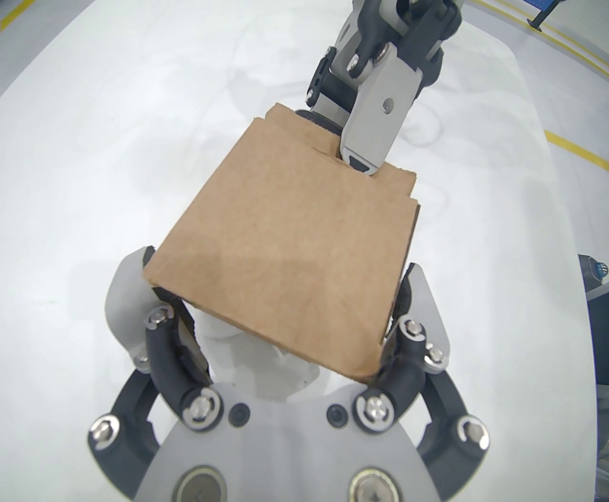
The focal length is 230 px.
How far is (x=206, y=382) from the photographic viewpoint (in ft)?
0.228

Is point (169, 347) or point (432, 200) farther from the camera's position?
point (432, 200)

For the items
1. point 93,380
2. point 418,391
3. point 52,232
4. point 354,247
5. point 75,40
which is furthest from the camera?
point 75,40

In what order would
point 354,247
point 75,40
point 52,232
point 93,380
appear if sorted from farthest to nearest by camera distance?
point 75,40
point 52,232
point 93,380
point 354,247

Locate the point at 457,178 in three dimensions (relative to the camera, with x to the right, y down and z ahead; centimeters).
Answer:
(16.6, -7.6, 22.0)

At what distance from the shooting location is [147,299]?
80mm

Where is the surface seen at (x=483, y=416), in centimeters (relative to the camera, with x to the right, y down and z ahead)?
(13.7, 11.6, 15.1)

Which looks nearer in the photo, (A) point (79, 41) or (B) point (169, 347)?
(B) point (169, 347)

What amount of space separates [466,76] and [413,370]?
1.318 feet

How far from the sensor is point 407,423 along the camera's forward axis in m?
0.140

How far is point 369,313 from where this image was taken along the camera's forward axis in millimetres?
86

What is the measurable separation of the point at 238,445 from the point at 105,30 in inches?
14.09

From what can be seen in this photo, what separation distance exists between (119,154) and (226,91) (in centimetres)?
10.7

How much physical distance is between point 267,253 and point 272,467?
0.195 feet

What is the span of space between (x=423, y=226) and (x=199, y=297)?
0.190 m

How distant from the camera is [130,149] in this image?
16.8 centimetres

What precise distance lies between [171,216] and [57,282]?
0.078 metres

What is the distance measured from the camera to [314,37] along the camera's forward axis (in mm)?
248

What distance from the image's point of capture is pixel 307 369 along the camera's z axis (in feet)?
0.463

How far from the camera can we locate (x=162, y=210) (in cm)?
15.7

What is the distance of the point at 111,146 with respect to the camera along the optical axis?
16.6 cm

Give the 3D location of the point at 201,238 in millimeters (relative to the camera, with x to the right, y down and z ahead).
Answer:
(-33, -6, 83)
